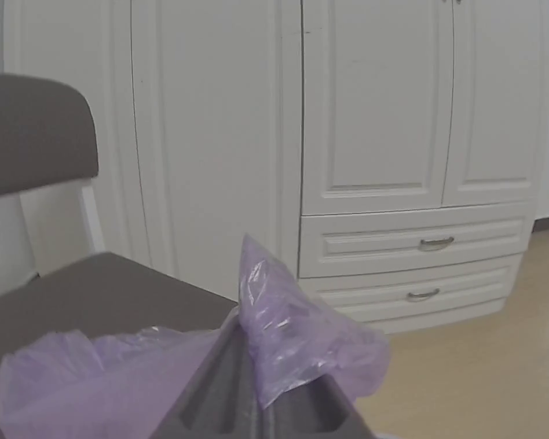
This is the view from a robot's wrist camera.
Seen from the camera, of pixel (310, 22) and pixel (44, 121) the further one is pixel (310, 22).
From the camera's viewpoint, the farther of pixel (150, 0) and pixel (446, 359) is pixel (446, 359).
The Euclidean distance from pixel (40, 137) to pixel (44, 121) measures 3 centimeters.
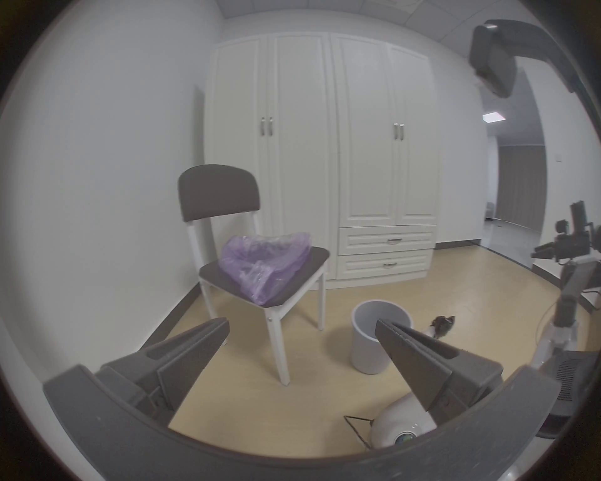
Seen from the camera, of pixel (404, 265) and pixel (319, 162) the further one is pixel (404, 265).
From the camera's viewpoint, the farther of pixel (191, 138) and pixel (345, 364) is pixel (191, 138).
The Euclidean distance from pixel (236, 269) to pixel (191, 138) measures 115 centimeters.
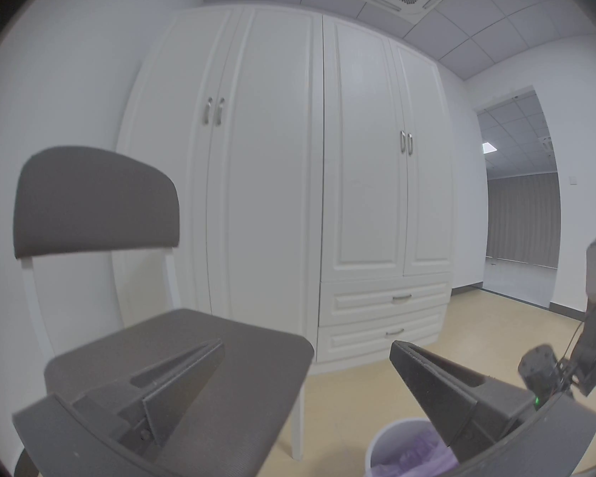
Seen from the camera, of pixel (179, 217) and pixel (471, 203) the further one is pixel (471, 203).
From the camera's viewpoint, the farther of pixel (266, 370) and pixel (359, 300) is pixel (359, 300).
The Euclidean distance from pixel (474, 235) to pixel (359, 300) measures 200 centimeters.
